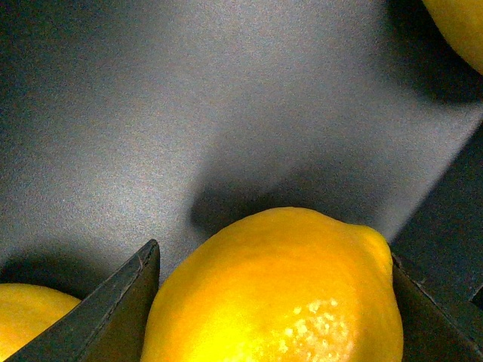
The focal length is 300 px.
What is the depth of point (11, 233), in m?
0.120
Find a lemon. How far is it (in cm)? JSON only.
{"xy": [278, 280], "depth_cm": 6.5}
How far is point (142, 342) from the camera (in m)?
0.083
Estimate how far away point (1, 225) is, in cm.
12.0
